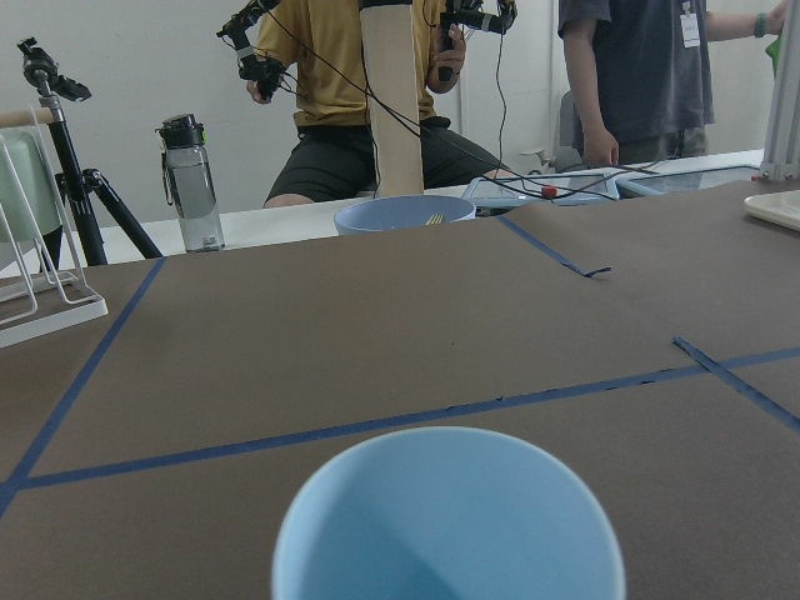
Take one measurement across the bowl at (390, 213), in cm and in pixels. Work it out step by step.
Actual size ≈ 19.8 cm
Opposite edges: (334, 219), (473, 204)
Size in the image = √((473 − 334)² + (219 − 204)²) = 140 px
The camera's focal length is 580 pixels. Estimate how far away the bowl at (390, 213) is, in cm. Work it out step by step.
Depth = focal length × actual size / size in the image = 580 × 19.8 / 140 = 82.0 cm
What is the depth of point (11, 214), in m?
0.488
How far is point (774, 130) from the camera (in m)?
0.731
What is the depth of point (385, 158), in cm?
125.3
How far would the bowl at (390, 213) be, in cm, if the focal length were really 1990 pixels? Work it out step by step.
Depth = focal length × actual size / size in the image = 1990 × 19.8 / 140 = 281.4 cm
